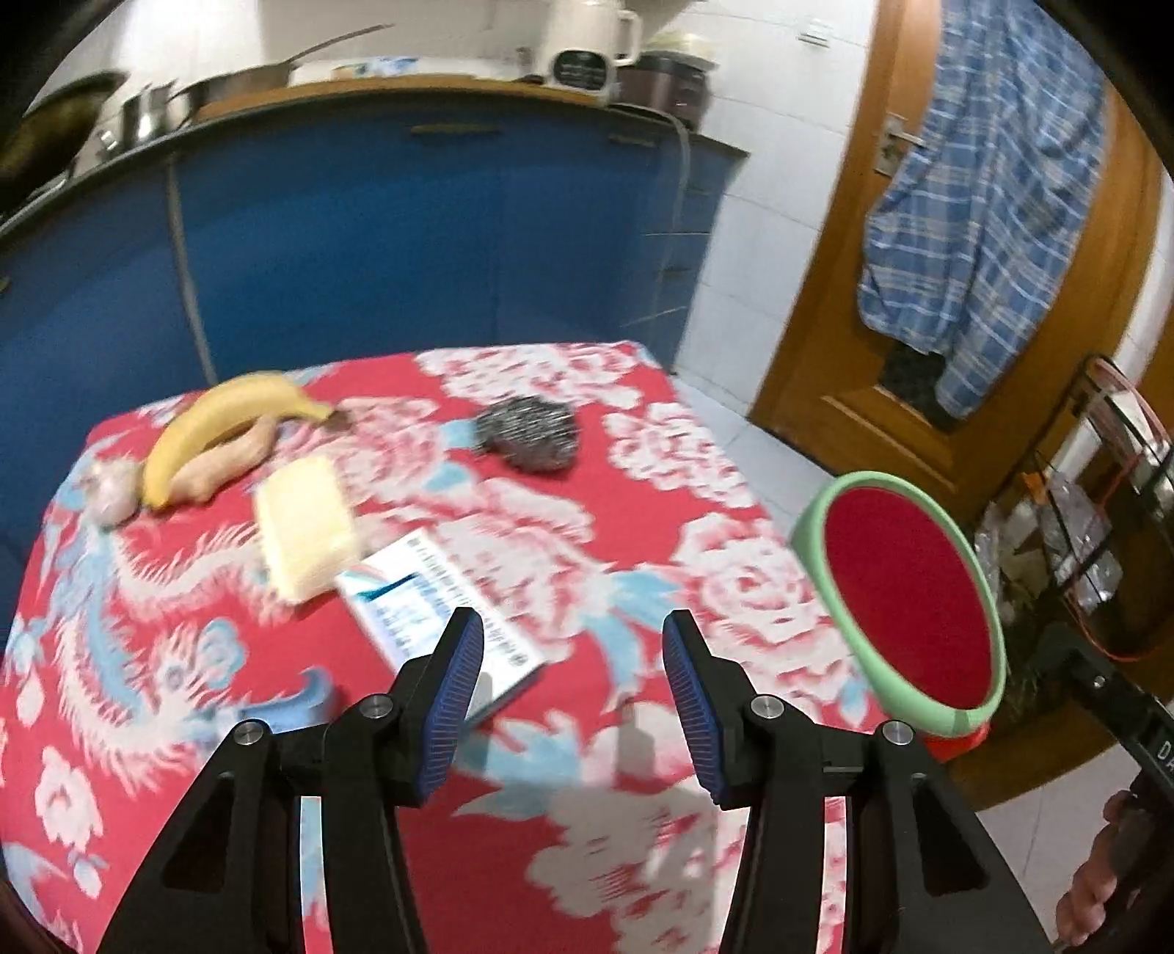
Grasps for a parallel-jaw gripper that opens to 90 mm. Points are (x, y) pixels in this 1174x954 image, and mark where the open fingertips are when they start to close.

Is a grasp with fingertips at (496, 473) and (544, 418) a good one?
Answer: Yes

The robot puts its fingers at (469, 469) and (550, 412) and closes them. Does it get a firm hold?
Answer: Yes

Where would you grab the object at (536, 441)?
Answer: [[456, 439], [591, 446]]

